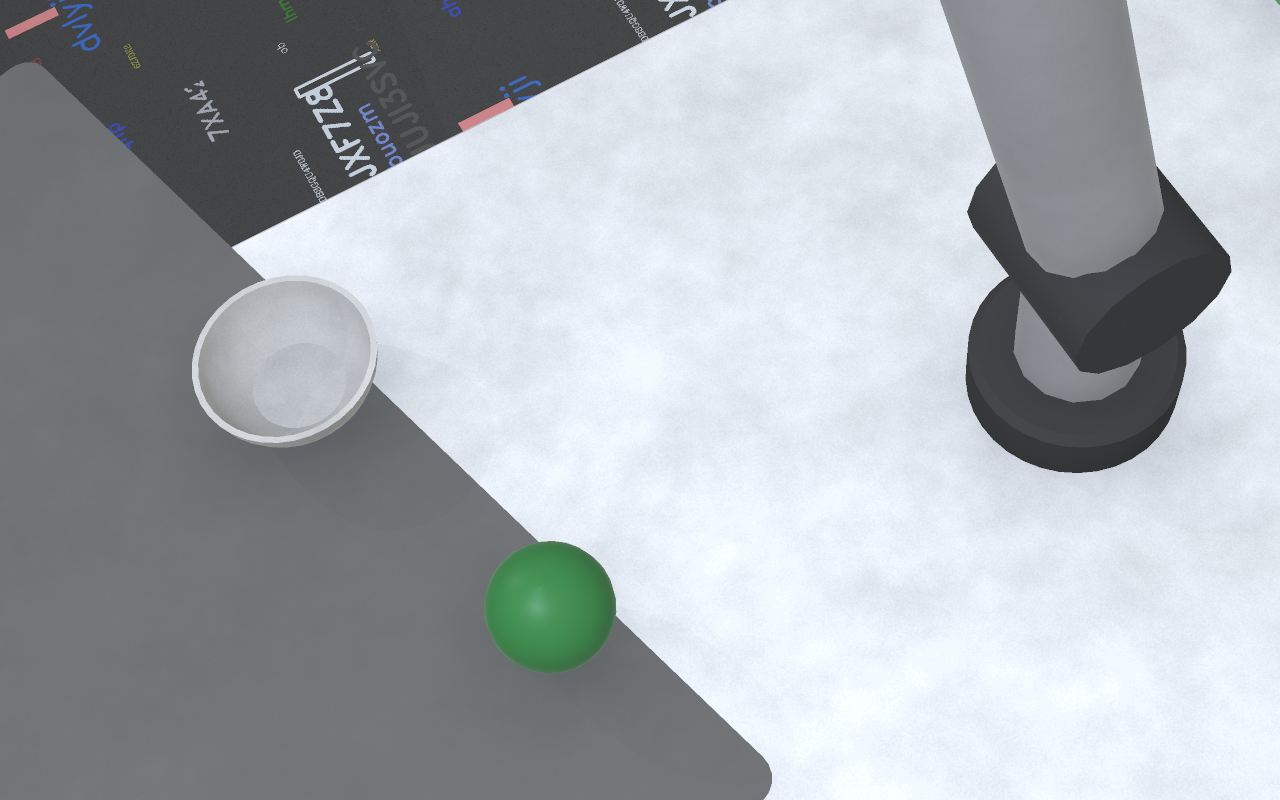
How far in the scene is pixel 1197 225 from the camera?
796 mm

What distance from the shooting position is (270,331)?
0.978 m

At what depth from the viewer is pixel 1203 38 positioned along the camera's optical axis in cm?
101.0

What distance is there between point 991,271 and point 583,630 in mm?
268

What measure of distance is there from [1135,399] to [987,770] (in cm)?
17.3

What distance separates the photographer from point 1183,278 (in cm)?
79.1

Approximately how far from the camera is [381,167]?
215.6 cm

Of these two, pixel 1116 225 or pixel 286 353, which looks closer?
pixel 1116 225

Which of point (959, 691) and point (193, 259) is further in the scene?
point (193, 259)

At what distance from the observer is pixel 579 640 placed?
86.0cm

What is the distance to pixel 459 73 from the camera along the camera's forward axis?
2.200 meters

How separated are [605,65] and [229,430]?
27.2cm

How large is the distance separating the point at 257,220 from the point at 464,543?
1.279 m

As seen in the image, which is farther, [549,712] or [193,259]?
[193,259]

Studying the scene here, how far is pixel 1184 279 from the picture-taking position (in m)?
0.793

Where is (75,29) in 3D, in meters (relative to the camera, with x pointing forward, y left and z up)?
(2.280, 0.628, 0.412)

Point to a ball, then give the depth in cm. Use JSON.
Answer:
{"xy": [550, 607], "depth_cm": 85.4}

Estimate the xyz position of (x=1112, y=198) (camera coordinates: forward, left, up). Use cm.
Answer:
(72.9, -16.8, 7.2)
